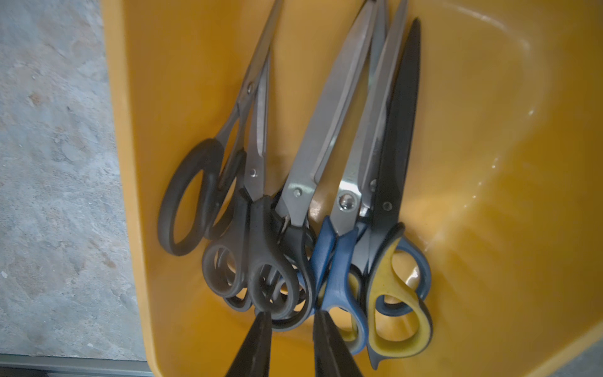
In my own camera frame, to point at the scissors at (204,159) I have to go up.
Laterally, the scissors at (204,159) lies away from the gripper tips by 4 centimetres to the left.
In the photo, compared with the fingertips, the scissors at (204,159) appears higher.
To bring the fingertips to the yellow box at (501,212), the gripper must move 10 centimetres to the right, 3 centimetres up and 3 centimetres forward.
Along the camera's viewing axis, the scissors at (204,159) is 9 centimetres out.
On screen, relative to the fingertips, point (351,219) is higher.
